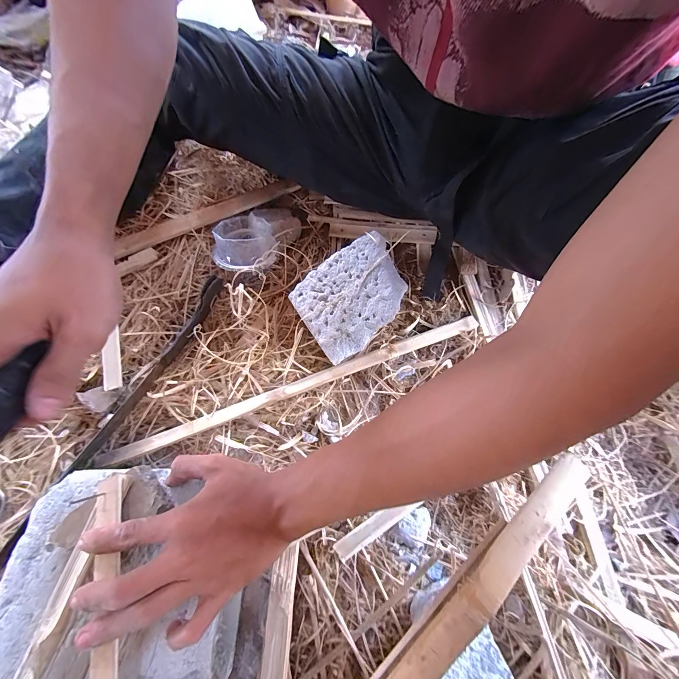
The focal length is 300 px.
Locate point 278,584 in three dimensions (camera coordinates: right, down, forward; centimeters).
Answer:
(-6.5, 25.9, 32.2)

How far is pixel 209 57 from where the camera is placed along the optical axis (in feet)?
1.324

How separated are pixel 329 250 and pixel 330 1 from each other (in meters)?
0.795

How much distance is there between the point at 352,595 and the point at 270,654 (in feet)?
0.304

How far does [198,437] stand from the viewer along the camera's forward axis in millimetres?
400

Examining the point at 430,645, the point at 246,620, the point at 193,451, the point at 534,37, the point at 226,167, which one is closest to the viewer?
the point at 534,37

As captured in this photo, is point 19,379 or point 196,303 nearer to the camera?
point 19,379

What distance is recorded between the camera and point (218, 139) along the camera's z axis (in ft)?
1.456

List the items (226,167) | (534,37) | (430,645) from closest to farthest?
1. (534,37)
2. (430,645)
3. (226,167)

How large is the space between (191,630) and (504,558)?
0.787 ft

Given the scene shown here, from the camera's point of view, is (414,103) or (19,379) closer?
(19,379)

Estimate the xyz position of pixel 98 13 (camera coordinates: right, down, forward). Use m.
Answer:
(-0.177, -0.239, 0.223)

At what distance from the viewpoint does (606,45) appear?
17.5 cm

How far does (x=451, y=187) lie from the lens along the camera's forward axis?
0.358m

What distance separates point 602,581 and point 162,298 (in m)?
0.619

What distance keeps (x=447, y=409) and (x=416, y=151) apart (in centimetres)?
32.6

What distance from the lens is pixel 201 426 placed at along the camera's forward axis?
1.251 feet

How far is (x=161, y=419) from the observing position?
1.332 feet

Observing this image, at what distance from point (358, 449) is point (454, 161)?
0.327m

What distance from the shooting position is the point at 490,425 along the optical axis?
0.161 meters

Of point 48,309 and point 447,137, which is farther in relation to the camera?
point 447,137

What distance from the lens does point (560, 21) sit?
0.174 meters

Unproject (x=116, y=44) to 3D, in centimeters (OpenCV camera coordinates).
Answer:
(-17.1, -22.6, 23.3)
